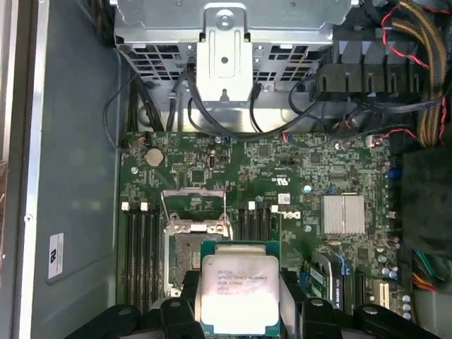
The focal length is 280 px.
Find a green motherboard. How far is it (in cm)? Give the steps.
Location: (299, 197)
Edge pixels: (119, 221), (388, 220)
Span in the image = √((388 - 119)² + (221 - 220)²) = 269 px
Actual span ≈ 30.0 cm
Distance from the camera = focal length × actual span / span in the image = 280 × 30.0 / 269 = 31.2 cm
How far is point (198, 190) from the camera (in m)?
0.31
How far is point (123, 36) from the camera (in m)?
0.24
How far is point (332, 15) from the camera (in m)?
0.21
